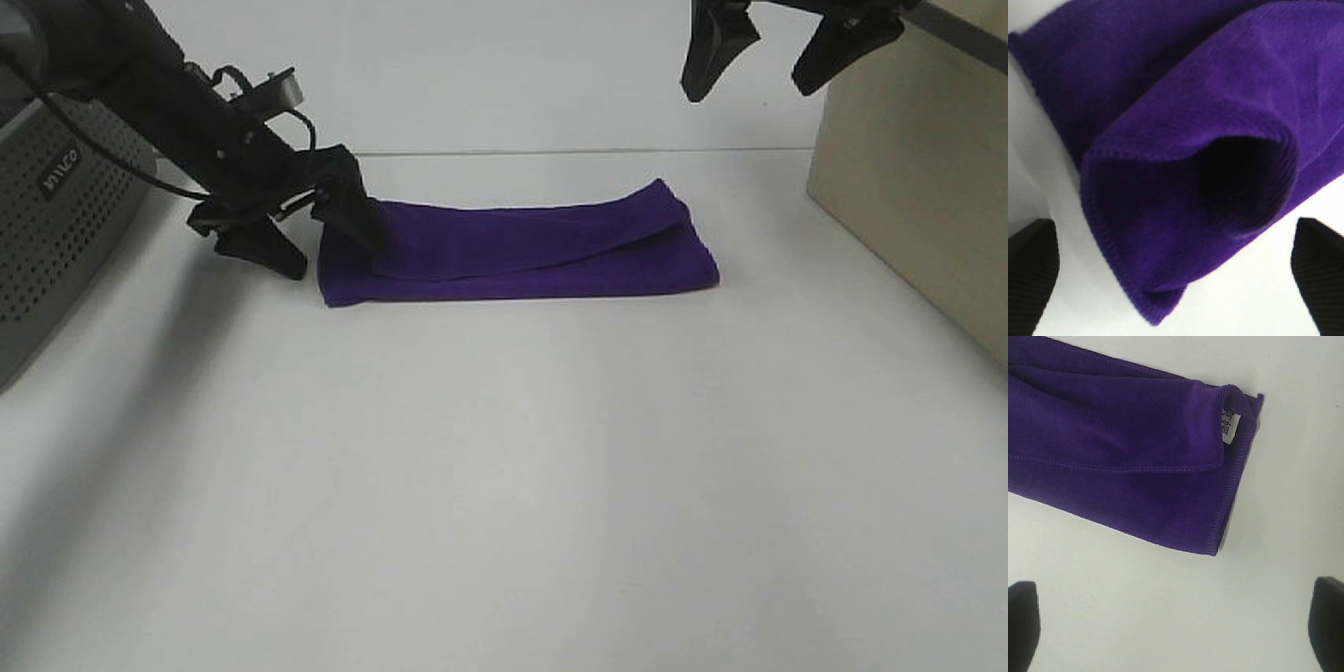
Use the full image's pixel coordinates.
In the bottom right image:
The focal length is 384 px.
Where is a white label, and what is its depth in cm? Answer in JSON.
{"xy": [1228, 424], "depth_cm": 28.8}
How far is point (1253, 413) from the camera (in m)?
0.29
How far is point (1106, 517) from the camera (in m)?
0.30
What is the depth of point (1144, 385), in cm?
29.2
